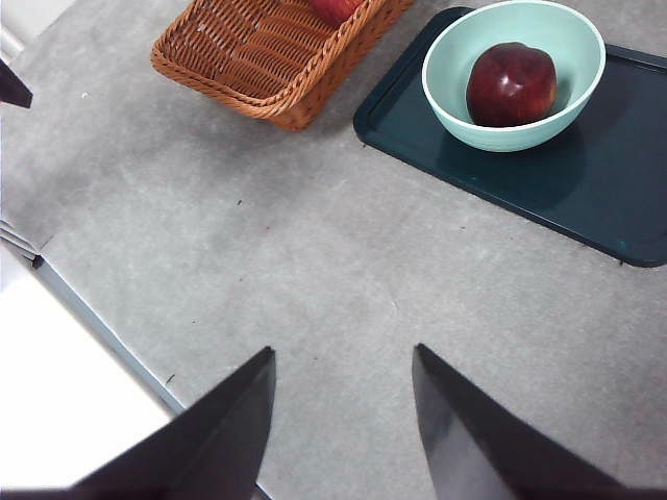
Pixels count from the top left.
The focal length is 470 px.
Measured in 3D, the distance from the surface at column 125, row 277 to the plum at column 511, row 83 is 35.1 cm.
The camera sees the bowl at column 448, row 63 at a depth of 36.6 cm.
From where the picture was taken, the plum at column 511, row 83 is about 32.1 cm away.
